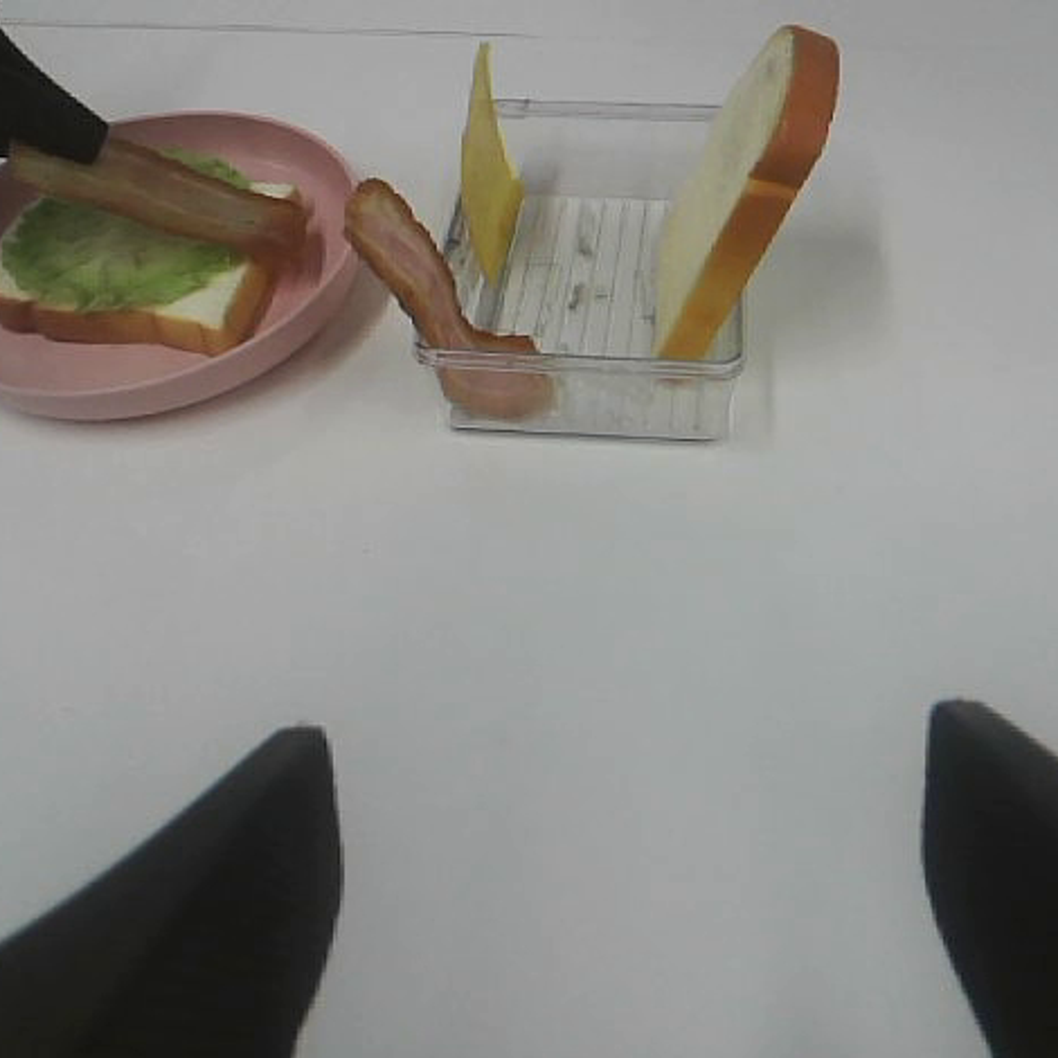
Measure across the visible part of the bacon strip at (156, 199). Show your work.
True size: about 3.0 cm
Edge pixels: (149, 223), (169, 159)
Size in the image = sqrt((169 - 149)^2 + (223 - 159)^2) = 67 px
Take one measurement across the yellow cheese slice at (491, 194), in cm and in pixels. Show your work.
True size: about 8.9 cm
Edge pixels: (491, 91), (491, 280)
Size in the image = 280 - 91 = 189 px
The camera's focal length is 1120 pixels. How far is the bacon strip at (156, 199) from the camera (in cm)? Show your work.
Distance from the camera = focal length * true size / size in the image = 1120 * 3.0 / 67 = 50.1 cm
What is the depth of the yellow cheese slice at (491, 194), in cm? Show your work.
Distance from the camera = focal length * true size / size in the image = 1120 * 8.9 / 189 = 52.7 cm
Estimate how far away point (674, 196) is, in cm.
58.9
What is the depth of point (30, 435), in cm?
48.8
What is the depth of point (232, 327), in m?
0.506
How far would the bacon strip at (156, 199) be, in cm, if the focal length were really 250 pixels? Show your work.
Distance from the camera = focal length * true size / size in the image = 250 * 3.0 / 67 = 11.2 cm
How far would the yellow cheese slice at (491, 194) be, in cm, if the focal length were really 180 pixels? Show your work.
Distance from the camera = focal length * true size / size in the image = 180 * 8.9 / 189 = 8.5 cm
